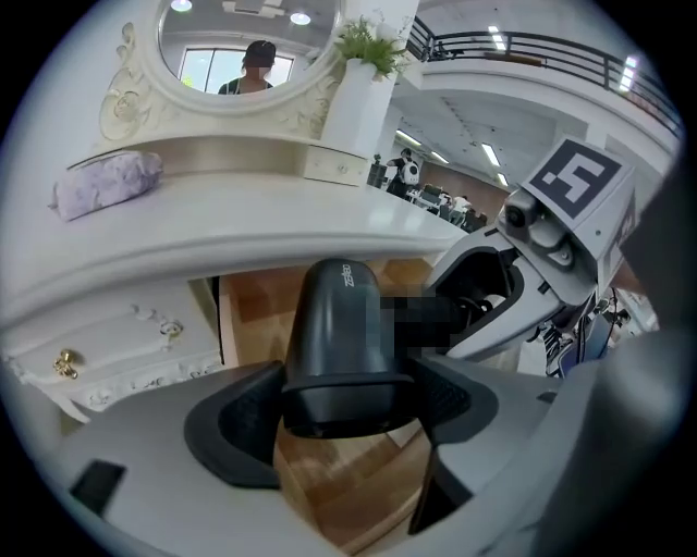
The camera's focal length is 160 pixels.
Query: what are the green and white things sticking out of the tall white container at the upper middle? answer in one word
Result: flowers
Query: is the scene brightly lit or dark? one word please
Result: bright
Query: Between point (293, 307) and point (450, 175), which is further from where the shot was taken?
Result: Point (450, 175)
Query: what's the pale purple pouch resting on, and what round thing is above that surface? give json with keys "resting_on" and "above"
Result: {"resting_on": "white dressing table", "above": "mirror"}
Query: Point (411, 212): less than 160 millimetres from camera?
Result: No
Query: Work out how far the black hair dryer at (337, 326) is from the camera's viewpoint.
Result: Roughly 100 millimetres
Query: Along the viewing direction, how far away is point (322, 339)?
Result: Roughly 95 millimetres
